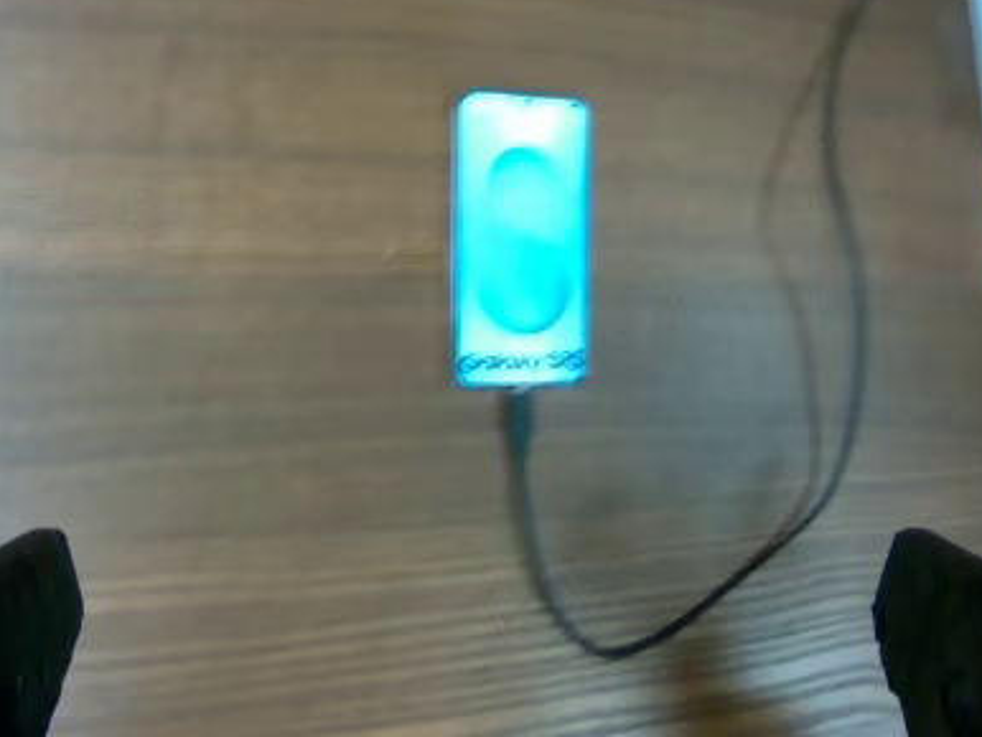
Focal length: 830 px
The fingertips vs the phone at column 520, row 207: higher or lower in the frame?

The fingertips are lower in the frame.

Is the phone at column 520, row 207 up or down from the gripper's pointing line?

Go down.

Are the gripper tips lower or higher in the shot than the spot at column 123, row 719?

In the shot, the gripper tips appear higher than the spot at column 123, row 719.

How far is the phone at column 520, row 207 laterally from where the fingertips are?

17 millimeters right, more or less.

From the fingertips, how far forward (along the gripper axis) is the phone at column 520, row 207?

Roughly 318 millimeters.

